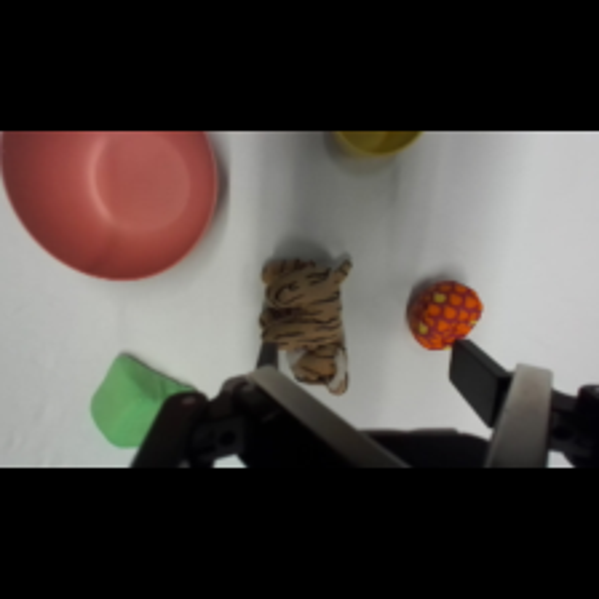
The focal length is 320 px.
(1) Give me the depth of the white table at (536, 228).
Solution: 33.2 centimetres.
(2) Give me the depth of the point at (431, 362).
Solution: 36.5 centimetres.
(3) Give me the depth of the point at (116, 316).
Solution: 34.7 centimetres.
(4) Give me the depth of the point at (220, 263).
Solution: 33.5 centimetres.
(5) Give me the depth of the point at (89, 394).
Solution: 36.7 centimetres.
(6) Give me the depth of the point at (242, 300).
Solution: 34.5 centimetres.
